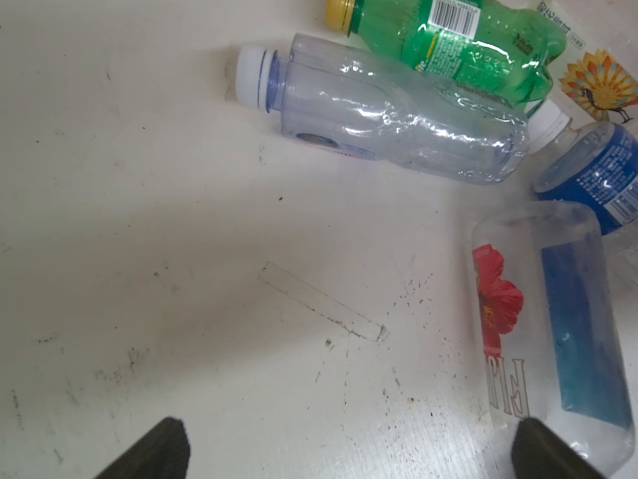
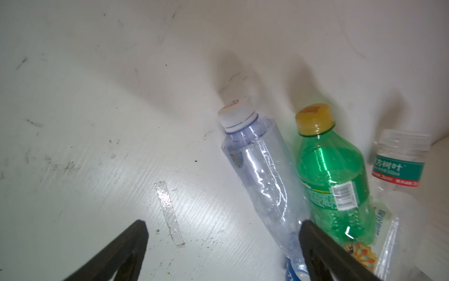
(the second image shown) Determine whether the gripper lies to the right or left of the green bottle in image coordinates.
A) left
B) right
A)
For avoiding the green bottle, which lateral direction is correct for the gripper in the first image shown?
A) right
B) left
B)
